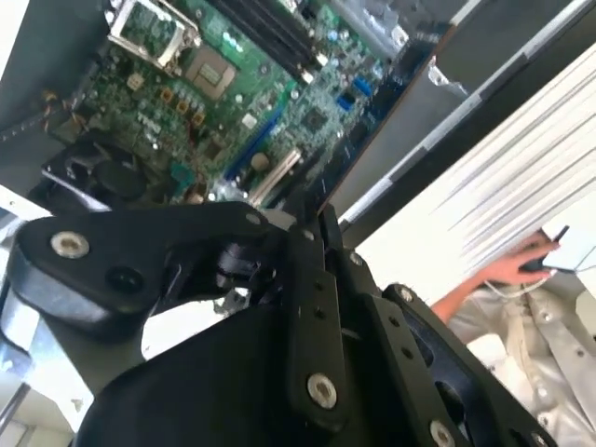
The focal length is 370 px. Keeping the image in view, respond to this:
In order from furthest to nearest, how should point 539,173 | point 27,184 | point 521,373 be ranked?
point 521,373 > point 539,173 > point 27,184

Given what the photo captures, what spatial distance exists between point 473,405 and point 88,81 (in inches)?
16.53

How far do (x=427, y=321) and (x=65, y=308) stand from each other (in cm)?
8.8

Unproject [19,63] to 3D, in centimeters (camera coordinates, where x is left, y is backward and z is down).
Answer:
(18.0, -23.6, -10.3)

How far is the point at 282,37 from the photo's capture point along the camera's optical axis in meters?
0.342

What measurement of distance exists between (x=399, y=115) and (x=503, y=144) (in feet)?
0.529

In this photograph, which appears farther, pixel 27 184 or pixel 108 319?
pixel 27 184

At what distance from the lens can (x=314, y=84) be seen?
37.0 centimetres

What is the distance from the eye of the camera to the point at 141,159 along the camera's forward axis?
1.174 ft

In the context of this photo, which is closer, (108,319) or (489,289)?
(108,319)

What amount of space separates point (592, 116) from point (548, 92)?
65 mm

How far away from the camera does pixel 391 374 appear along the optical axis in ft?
0.238

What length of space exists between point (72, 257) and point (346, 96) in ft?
1.130

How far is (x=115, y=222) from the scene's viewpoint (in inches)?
3.21

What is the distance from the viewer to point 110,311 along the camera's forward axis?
0.065 meters

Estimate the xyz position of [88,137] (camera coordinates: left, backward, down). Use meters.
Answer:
(0.186, -0.325, -0.076)

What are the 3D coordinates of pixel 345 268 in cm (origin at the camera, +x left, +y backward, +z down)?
(-1.5, -11.3, 1.4)

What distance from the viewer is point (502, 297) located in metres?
0.837

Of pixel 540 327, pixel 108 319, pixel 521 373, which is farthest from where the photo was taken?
pixel 540 327

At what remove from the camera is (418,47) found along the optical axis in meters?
0.130

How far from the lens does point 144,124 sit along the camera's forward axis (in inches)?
15.31

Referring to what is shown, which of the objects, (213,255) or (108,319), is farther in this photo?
(213,255)

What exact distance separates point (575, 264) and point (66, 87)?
894 mm
